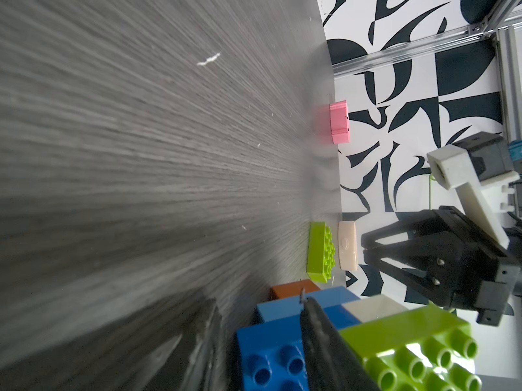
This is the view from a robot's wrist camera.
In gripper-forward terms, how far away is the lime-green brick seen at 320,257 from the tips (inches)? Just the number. 5.0
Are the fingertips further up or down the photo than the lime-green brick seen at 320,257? down
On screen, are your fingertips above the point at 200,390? yes
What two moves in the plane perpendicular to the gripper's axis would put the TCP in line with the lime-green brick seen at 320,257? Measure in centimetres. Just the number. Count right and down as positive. [7.4, 9.1]
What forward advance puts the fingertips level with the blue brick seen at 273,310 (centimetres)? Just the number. 2.3
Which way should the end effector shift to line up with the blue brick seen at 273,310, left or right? right
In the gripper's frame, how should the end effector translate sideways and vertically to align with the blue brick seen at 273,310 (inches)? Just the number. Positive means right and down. [0.4, 1.2]
